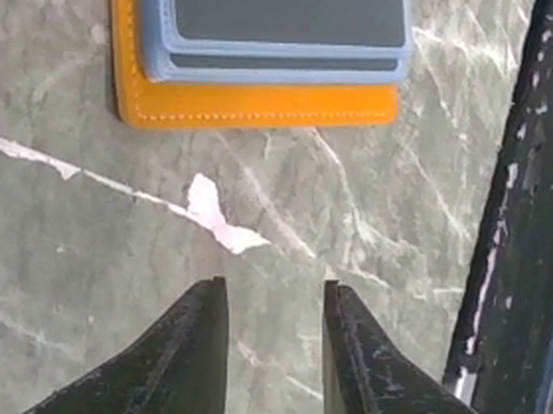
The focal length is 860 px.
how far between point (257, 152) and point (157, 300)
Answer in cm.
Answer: 5.1 cm
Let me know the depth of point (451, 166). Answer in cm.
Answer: 30.8 cm
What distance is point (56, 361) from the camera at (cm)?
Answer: 20.7 cm
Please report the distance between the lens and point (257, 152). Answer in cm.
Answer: 24.5 cm
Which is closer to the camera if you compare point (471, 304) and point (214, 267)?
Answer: Point (214, 267)
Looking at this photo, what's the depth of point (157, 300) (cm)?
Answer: 22.6 cm
